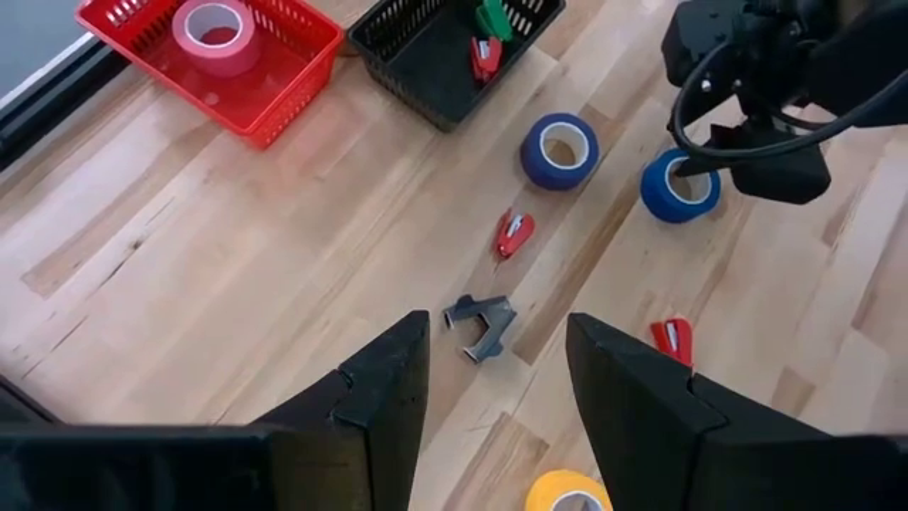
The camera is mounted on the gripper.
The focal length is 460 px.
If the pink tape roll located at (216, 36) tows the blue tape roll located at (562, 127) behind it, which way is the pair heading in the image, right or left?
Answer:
left
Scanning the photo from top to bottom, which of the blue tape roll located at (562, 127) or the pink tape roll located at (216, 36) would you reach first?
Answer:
the pink tape roll
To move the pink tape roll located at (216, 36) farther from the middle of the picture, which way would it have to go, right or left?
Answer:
left
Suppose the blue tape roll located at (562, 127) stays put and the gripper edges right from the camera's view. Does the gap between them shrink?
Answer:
yes
